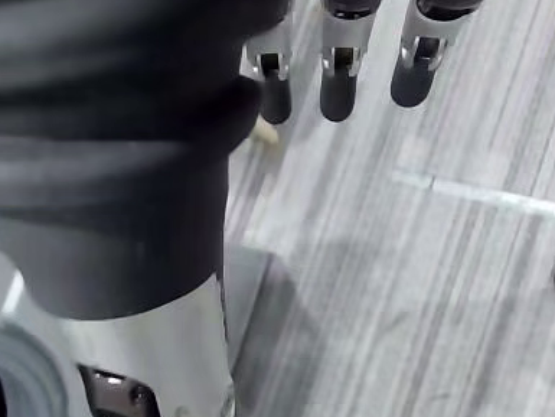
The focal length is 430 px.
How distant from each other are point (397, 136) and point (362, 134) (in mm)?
58

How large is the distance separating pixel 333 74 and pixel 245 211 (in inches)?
25.32

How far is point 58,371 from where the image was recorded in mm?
415

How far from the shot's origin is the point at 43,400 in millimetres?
412

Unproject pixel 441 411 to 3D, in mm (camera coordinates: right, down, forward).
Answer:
(216, 267, 563)

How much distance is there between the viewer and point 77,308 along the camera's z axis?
0.063m

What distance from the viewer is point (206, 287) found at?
0.073m

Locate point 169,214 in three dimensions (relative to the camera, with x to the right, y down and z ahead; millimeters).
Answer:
(-15, 1, 61)

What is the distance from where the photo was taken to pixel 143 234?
0.200ft

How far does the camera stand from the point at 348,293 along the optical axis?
0.662 metres

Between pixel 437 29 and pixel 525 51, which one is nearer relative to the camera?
pixel 437 29

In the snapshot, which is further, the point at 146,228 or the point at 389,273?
the point at 389,273

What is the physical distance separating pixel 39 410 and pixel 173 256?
1.467 ft

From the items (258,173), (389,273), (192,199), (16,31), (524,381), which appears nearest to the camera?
(16,31)

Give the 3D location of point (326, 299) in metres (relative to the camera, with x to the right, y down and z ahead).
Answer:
(0.077, 0.142, 0.677)

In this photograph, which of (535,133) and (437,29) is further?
(535,133)

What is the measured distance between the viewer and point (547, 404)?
511 mm

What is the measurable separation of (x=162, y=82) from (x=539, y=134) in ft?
2.148

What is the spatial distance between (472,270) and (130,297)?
599 millimetres

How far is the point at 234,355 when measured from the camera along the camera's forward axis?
2.267ft

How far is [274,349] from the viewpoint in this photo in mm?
700

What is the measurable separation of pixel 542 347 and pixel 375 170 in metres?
0.329

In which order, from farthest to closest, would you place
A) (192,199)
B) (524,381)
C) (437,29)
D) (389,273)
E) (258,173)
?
(258,173) → (389,273) → (524,381) → (437,29) → (192,199)
